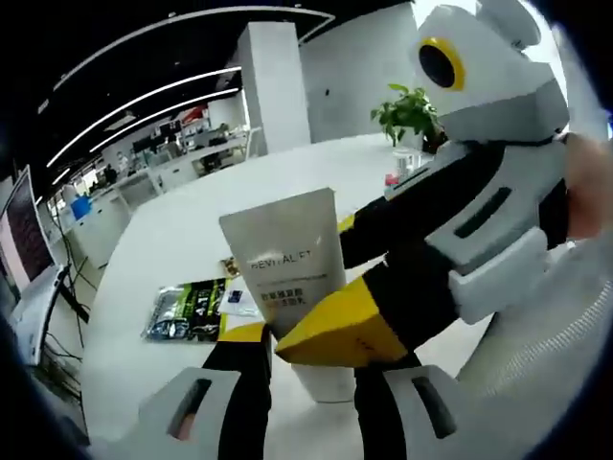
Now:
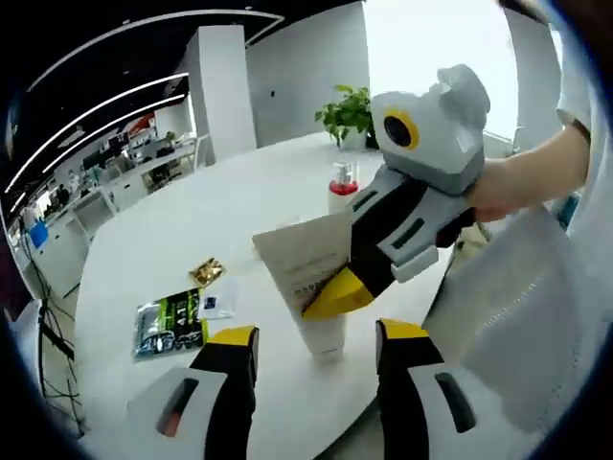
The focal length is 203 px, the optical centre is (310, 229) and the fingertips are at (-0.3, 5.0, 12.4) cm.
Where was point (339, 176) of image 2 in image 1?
[397, 169]
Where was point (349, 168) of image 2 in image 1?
[409, 160]
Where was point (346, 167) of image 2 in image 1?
[405, 158]
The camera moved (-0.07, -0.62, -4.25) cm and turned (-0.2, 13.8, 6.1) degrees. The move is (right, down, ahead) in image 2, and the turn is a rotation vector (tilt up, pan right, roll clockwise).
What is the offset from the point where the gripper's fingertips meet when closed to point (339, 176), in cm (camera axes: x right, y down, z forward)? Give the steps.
Match in image 1: (397, 169)
Lens distortion: too large to triangulate
Depth by eye ≈ 28.3 cm
Right of the camera ≈ 4.2 cm
Down from the camera ≈ -7.6 cm
Offset = (right, down, depth) - fingertips = (4.2, -7.6, 28.3) - (-0.3, 5.0, 12.4) = (4.5, -12.6, 15.9) cm
Between the fingers? no
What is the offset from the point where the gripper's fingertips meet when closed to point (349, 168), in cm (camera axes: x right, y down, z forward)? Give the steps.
Match in image 1: (409, 160)
Lens distortion: too large to triangulate
Depth by eye ≈ 27.8 cm
Right of the camera ≈ 5.6 cm
Down from the camera ≈ -8.8 cm
Offset = (right, down, depth) - fingertips = (5.6, -8.8, 27.8) - (-0.3, 5.0, 12.4) = (5.9, -13.8, 15.4) cm
Between the fingers? no
